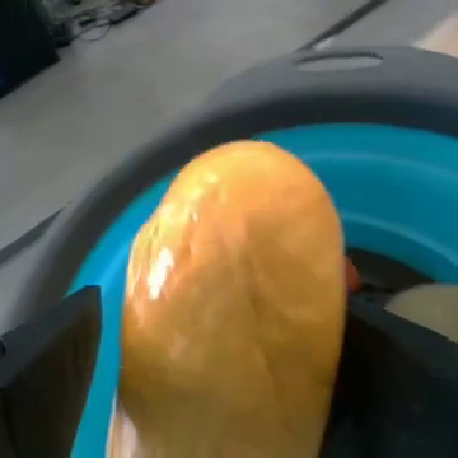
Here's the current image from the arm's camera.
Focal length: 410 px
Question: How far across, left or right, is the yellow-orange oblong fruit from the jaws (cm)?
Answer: right: 0.3 cm

